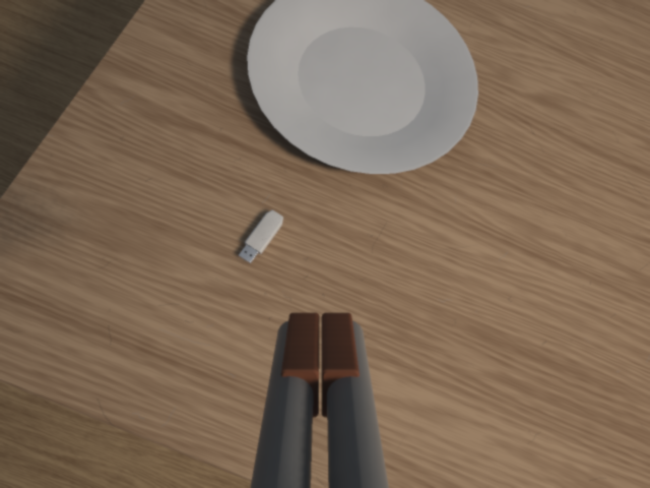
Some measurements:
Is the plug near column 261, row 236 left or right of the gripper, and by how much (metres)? Left: 0.052 metres
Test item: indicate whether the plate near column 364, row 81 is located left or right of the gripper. Right
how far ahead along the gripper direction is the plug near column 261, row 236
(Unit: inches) 8.9 inches
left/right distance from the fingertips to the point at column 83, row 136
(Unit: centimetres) Left: 21.2 centimetres
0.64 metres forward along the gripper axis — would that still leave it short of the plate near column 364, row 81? No
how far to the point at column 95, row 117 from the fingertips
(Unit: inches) 14.0 inches
